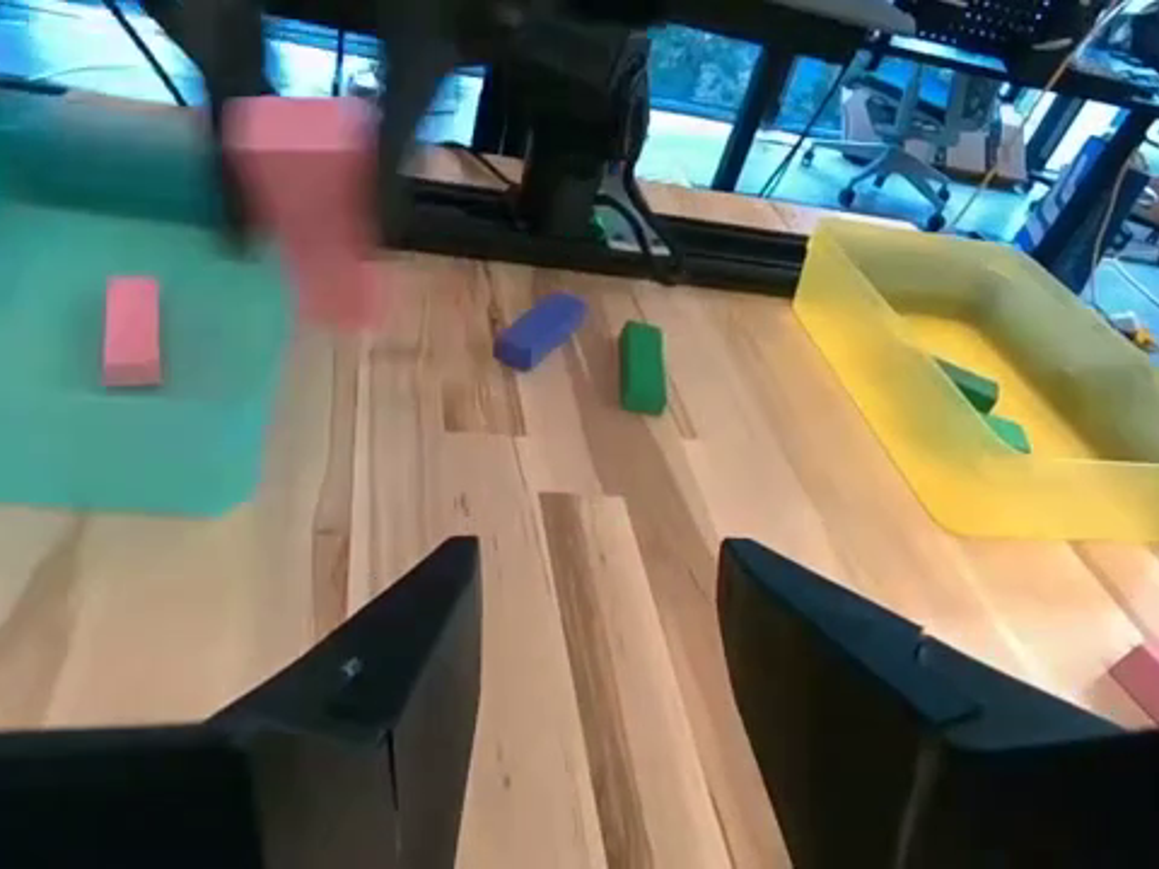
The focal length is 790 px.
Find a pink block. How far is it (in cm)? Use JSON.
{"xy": [298, 141], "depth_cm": 15.4}
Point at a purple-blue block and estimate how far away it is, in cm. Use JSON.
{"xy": [544, 327], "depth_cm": 47.5}
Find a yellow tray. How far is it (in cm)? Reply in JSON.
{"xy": [1128, 491], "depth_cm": 41.6}
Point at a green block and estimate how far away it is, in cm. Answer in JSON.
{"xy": [641, 341], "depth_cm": 47.9}
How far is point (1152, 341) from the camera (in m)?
3.146
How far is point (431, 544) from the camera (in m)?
0.343
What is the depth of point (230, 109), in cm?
15.8
